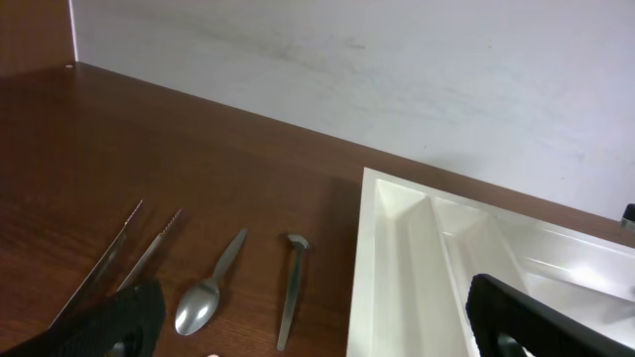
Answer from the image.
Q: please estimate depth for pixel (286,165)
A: approximately 0.491 metres
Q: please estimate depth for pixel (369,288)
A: approximately 0.260 metres
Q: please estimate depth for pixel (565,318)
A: approximately 0.066 metres
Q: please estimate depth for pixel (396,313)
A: approximately 0.308 metres
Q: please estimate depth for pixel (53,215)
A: approximately 0.304 metres
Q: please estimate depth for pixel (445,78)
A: approximately 0.546 metres
